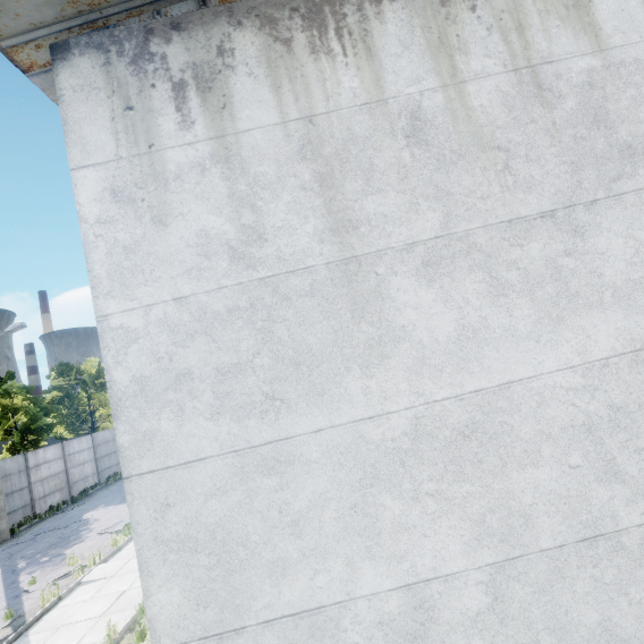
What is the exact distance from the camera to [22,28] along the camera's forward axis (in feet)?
10.9

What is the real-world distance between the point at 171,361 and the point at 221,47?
2955 mm

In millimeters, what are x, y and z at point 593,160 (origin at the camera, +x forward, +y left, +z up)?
(3212, -2464, 1467)

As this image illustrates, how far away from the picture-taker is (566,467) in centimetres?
291

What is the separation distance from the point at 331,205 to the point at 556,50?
2603 mm

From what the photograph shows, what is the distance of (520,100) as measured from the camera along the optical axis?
3302 mm

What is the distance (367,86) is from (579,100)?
196 centimetres

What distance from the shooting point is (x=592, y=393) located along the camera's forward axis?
2974mm

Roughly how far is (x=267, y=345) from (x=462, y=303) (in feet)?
5.64

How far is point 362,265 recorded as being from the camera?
3170mm

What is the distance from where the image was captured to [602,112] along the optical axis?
3.26 metres

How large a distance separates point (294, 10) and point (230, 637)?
5.49m

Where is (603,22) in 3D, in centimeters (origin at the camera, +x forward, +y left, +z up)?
(337, -268, 285)

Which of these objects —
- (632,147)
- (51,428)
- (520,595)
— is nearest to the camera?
(520,595)

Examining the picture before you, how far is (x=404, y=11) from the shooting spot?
3.44 meters

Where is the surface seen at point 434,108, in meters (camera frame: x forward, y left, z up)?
(3.32, -1.04, 1.97)

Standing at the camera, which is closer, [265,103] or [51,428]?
[265,103]

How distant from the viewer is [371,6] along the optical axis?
3461 millimetres

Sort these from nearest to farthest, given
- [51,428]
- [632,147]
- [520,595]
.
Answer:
[520,595]
[632,147]
[51,428]

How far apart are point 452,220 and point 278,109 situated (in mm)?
1895

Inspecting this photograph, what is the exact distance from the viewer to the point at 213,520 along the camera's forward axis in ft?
9.73

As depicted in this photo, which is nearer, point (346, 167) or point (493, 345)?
point (493, 345)

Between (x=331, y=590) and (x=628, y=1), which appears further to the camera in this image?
(x=628, y=1)
